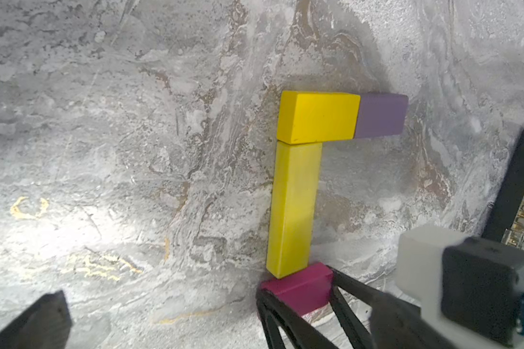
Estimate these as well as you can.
Measured from the camera, the short yellow block located at (317, 117) is 20.3 cm away.
At its longest, the long yellow block located at (297, 165) measures roughly 8.8 cm.
A straight line from the purple block located at (380, 115) to the long yellow block located at (297, 165) would be 8.3 cm long.
